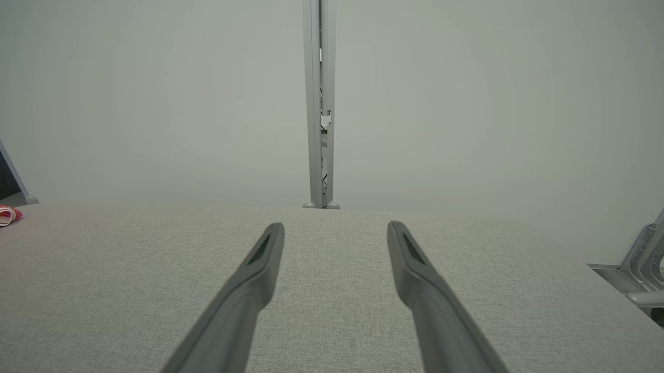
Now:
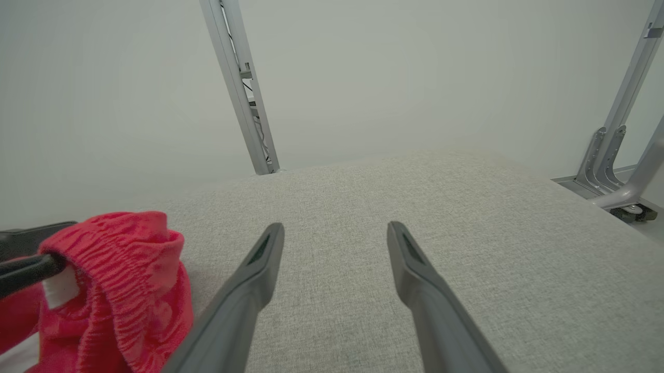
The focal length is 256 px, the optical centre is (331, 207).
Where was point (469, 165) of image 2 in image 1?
[519, 242]
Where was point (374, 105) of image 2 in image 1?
[431, 164]
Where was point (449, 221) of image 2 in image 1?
[499, 292]
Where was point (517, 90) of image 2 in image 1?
[570, 174]
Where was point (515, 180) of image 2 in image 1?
[561, 266]
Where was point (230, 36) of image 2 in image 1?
[321, 88]
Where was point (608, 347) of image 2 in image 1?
out of view
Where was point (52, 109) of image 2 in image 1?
[161, 116]
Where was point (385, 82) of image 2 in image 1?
[445, 145]
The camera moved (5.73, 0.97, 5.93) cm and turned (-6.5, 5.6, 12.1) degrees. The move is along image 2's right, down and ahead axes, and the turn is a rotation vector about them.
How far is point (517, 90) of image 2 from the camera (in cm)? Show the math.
In image 1: (570, 174)
Lens distortion: too large to triangulate
Estimated depth ≈ 64.3 cm
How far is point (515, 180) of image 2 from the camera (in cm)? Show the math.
In image 1: (561, 266)
Lens distortion: too large to triangulate
Estimated depth ≈ 30.0 cm
